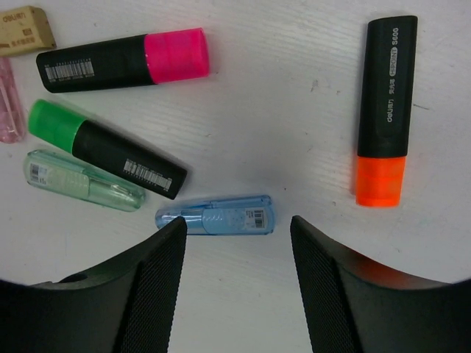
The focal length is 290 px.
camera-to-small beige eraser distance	16.6 centimeters.
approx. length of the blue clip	8.4 centimeters.
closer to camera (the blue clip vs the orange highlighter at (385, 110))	The orange highlighter.
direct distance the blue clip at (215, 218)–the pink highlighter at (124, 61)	10.9 centimeters.
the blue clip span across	2.5 centimeters.
